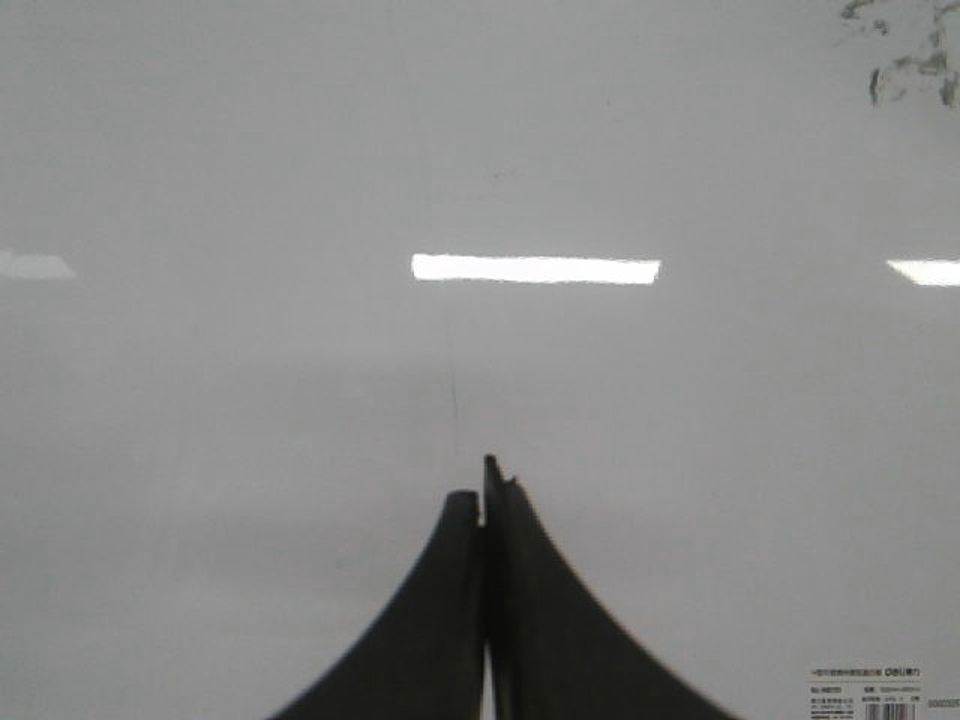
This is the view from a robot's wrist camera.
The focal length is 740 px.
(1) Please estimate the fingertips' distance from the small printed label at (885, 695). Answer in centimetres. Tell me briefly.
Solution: It measures 25.7cm.
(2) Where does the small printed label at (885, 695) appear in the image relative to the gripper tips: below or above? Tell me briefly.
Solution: The small printed label at (885, 695) appears below the gripper tips in the image.
